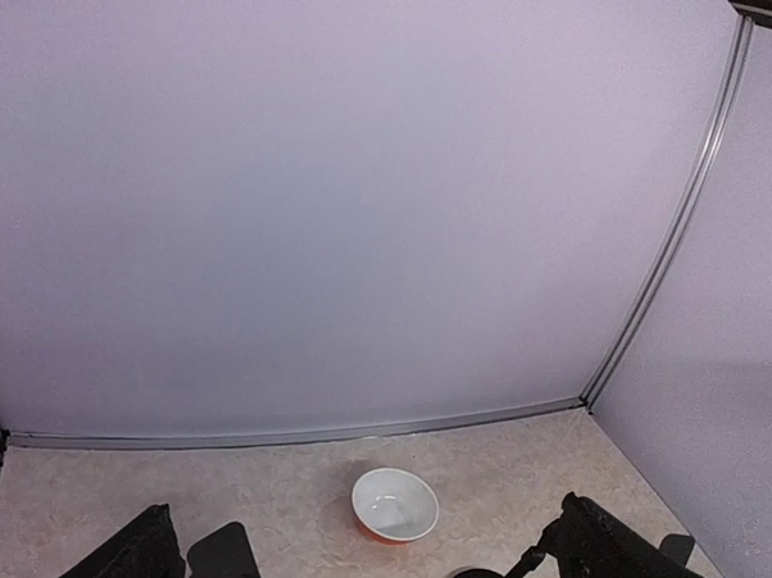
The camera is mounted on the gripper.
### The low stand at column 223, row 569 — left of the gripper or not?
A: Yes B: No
A

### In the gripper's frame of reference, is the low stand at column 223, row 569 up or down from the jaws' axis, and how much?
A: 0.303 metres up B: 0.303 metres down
B

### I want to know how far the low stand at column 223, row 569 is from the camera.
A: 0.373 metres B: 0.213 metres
A

